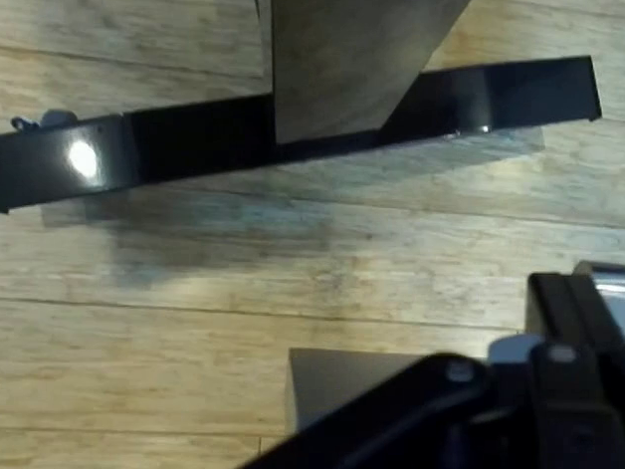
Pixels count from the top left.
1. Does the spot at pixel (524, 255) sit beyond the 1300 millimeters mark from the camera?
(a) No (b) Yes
(a)
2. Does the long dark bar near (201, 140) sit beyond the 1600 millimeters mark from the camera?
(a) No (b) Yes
(a)
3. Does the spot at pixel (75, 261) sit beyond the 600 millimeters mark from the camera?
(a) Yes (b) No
(a)
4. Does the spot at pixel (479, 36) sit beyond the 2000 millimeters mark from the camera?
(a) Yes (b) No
(b)
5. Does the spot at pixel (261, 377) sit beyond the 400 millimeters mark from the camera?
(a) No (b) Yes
(b)
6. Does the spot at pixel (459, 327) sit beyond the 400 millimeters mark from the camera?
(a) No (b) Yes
(b)
